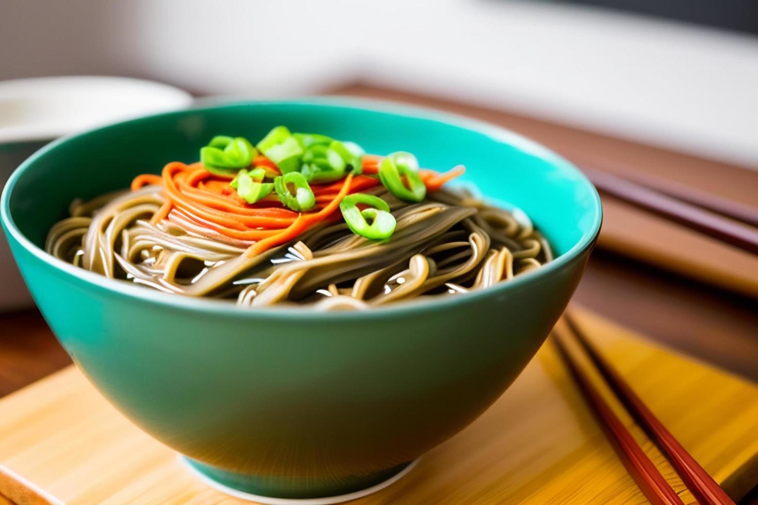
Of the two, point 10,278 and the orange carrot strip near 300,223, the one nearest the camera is the orange carrot strip near 300,223.
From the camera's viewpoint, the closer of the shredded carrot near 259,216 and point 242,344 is point 242,344.
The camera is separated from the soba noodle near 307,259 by 28.4 cm.
